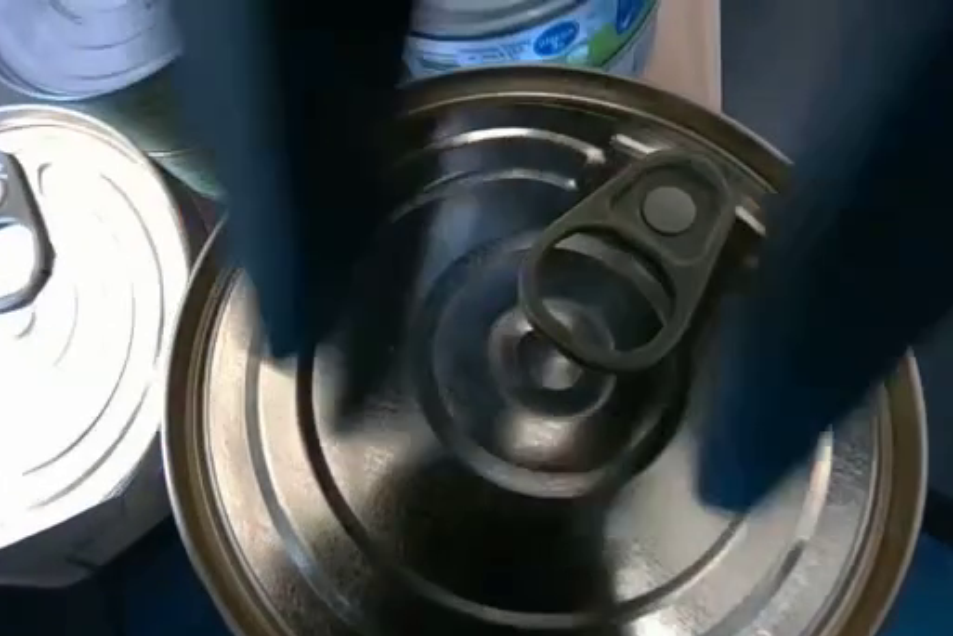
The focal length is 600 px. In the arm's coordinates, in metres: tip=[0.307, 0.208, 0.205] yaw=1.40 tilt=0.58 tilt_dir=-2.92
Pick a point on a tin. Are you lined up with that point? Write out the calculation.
Tin: at (456, 521)
Spot straight below the gripper: (514, 445)
Error right in the picture ≈ 0.000 m
Error up in the picture ≈ -0.009 m
Picture right, in the arm's axes = (cos(yaw), sin(yaw)) = (cos(1.40), sin(1.40)) = (0.170, 0.985)
Picture up, in the arm's axes = (-sin(yaw), cos(yaw)) = (-0.985, 0.170)
Move = error right * picture right + error up * picture up = 0.000 * (0.170, 0.985) + (-0.009) * (-0.985, 0.170) = (0.009, -0.002) m
Goal = tip + move = (0.307, 0.208) + (0.009, -0.002) = (0.316, 0.206) m
Length of the move = sqrt(0.009^2 + (-0.002)^2) = 0.009 m
Lined up (within 0.02 m)? 0.009 < 0.02, so yes
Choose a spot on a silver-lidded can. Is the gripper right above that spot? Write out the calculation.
Silver-lidded can: at (26, 242)
Spot straight below the gripper: (514, 445)
Error right in the picture ≈ -0.089 m
Error up in the picture ≈ 0.038 m
Picture right, in the arm's axes = (cos(yaw), sin(yaw)) = (cos(1.40), sin(1.40)) = (0.170, 0.985)
Picture up, in the arm's axes = (-sin(yaw), cos(yaw)) = (-0.985, 0.170)
Move = error right * picture right + error up * picture up = -0.089 * (0.170, 0.985) + 0.038 * (-0.985, 0.170) = (-0.053, -0.081) m
Goal = tip + move = (0.307, 0.208) + (-0.053, -0.081) = (0.254, 0.127) m
Length of the move = sqrt((-0.053)^2 + (-0.081)^2) = 0.097 m
Lined up (within 0.02 m)? 0.097 >= 0.02, so no
